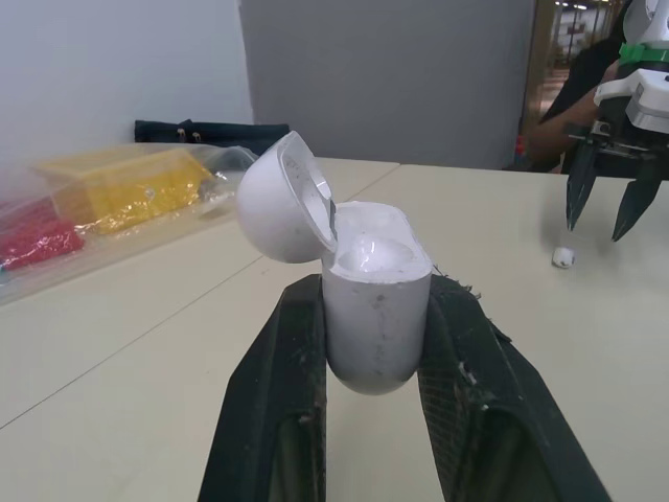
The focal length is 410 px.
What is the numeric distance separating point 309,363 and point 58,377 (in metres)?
0.26

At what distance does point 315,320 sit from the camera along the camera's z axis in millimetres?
71

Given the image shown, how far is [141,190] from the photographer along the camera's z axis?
1.519 feet

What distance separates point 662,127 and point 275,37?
78.1cm

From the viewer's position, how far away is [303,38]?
836 mm

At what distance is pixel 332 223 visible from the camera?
0.08 metres

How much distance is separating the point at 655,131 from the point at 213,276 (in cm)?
35.5

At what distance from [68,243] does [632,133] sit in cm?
49.4

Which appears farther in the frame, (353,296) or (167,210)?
(167,210)

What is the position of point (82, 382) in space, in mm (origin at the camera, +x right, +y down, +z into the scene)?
(-158, 79, 246)

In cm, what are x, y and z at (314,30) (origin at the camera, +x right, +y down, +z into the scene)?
(-4.9, -46.1, 82.7)

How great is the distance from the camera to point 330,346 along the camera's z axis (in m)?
0.08

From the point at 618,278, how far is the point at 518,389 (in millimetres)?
309

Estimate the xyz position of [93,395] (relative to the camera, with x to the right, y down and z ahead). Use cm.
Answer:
(-14.3, 8.3, 23.4)

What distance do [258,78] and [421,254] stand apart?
3.005 ft

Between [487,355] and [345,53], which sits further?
[345,53]

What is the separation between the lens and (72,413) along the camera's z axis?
0.22 meters

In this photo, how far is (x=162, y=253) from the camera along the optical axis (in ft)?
1.40

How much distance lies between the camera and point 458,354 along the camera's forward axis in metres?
0.06

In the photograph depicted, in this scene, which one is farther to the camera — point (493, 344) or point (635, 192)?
point (635, 192)

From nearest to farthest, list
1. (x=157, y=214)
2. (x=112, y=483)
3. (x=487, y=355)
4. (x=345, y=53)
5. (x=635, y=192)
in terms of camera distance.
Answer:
1. (x=487, y=355)
2. (x=112, y=483)
3. (x=635, y=192)
4. (x=157, y=214)
5. (x=345, y=53)

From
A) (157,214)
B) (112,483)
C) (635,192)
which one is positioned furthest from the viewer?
(157,214)

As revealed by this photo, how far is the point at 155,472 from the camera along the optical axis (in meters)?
0.19
